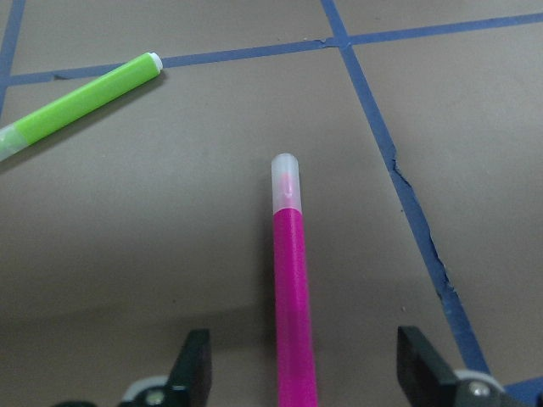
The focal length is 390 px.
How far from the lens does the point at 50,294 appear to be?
0.194 meters

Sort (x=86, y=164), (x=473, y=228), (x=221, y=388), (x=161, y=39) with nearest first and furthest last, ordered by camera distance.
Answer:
(x=221, y=388)
(x=473, y=228)
(x=86, y=164)
(x=161, y=39)

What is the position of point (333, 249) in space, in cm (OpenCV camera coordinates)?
(3.1, 2.4, 20.6)

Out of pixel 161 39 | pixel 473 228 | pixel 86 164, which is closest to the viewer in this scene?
pixel 473 228

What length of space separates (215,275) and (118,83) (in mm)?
143

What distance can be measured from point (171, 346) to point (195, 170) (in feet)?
0.324

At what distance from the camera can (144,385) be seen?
0.559 feet

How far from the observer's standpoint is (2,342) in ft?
0.600

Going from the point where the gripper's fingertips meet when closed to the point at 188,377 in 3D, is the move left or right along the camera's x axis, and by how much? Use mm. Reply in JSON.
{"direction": "left", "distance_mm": 37}

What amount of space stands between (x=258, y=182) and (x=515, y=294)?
0.144 metres

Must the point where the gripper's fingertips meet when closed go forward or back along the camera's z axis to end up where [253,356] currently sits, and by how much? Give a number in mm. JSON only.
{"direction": "forward", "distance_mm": 20}

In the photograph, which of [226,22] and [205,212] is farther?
[226,22]

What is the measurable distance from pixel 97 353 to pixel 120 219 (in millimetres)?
70

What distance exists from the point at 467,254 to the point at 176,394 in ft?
0.530

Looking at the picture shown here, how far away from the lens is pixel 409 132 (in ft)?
0.805

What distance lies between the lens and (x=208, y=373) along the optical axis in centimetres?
14.4

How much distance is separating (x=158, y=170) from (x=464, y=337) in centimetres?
18.3

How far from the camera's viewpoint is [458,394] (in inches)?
4.10

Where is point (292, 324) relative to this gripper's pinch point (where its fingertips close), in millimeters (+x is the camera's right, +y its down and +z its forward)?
(-3, -4, 16)

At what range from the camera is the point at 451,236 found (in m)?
0.210

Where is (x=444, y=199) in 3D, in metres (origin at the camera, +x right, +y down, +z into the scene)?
(0.096, -0.002, 0.221)

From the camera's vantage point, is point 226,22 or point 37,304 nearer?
point 37,304

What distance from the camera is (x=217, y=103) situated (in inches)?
10.14

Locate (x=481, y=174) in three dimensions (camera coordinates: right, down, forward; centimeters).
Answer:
(12.2, -1.7, 23.0)

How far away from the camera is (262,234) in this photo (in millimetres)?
211

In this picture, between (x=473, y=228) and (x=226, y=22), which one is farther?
(x=226, y=22)

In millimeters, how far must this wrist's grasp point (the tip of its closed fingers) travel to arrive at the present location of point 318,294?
38
